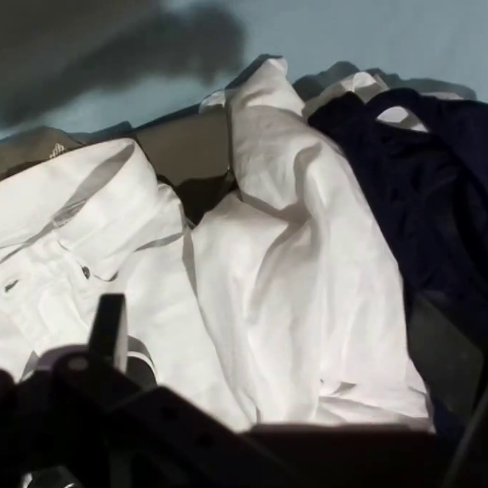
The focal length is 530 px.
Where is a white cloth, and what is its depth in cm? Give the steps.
Position in the image: (296, 266)
Endpoints: (196, 276), (382, 235)
Size in the image = sqrt((382 - 196)^2 + (276 - 235)^2) = 190 px
Physical size ≈ 12.6 cm
Distance = focal length * physical size / size in the image = 530 * 12.6 / 190 = 35.1 cm
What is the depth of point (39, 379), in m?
0.12
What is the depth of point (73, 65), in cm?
39.8
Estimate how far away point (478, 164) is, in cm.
36.9
